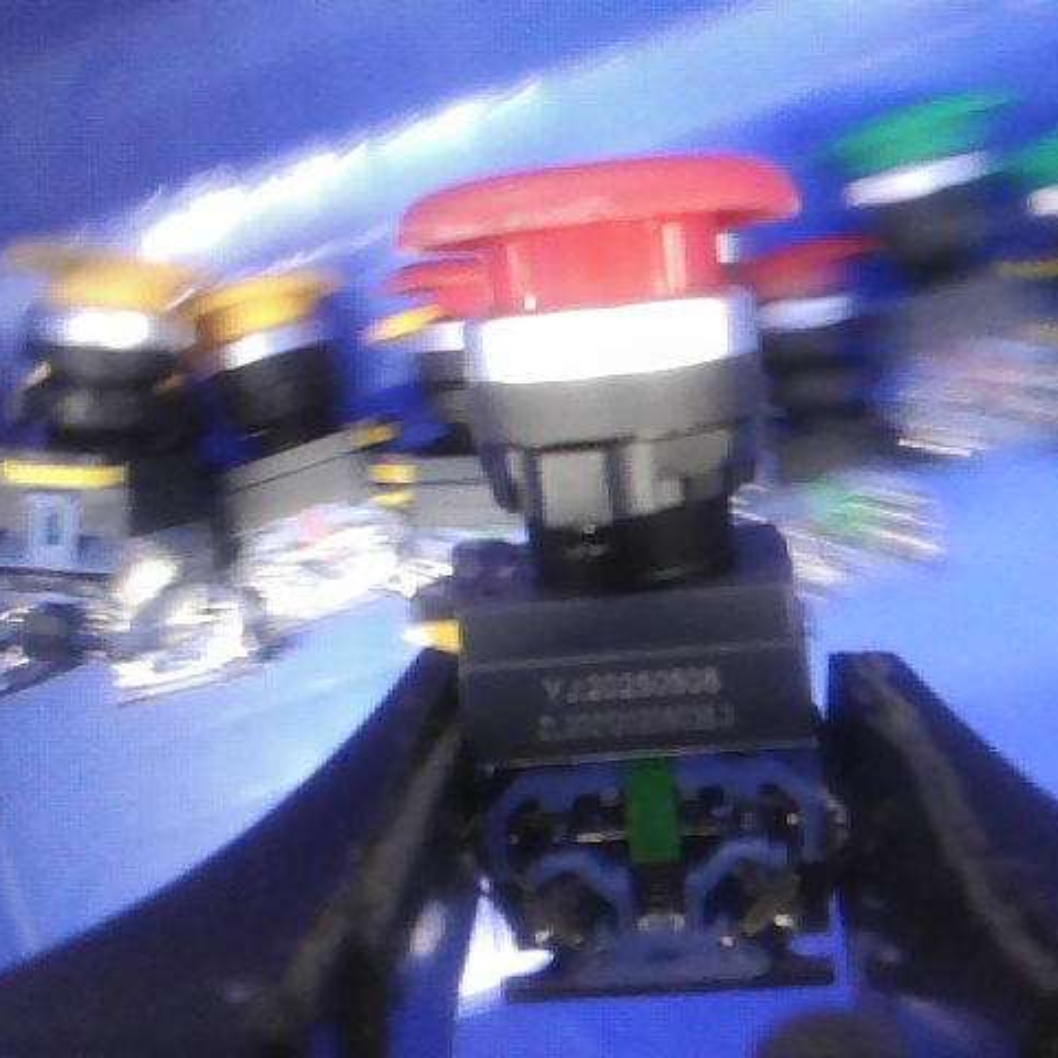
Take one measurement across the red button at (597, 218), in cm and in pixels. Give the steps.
Actual size ≈ 1.2 cm
Endpoints: (592, 164), (607, 302)
Apparent size = √((607 - 592)² + (302 - 164)²) = 139 px
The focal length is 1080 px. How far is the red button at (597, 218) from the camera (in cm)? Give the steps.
Depth = focal length × actual size / apparent size = 1080 × 1.2 / 139 = 9.3 cm
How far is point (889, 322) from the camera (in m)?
0.228
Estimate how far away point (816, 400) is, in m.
0.227
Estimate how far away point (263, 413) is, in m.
0.232
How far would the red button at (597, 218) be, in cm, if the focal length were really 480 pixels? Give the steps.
Depth = focal length × actual size / apparent size = 480 × 1.2 / 139 = 4.1 cm
